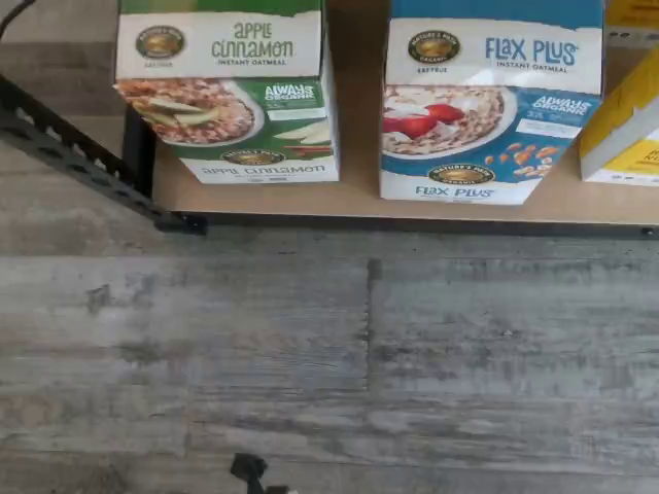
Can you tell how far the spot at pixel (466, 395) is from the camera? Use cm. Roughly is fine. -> 60 cm
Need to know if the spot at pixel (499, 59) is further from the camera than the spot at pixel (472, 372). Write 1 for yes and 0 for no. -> 0
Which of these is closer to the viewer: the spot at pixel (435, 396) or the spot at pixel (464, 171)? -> The spot at pixel (464, 171)
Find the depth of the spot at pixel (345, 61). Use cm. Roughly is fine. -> 57 cm
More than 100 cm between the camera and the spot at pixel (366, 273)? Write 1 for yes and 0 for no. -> 0
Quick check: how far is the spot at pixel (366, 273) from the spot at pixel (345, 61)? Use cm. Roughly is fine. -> 20 cm
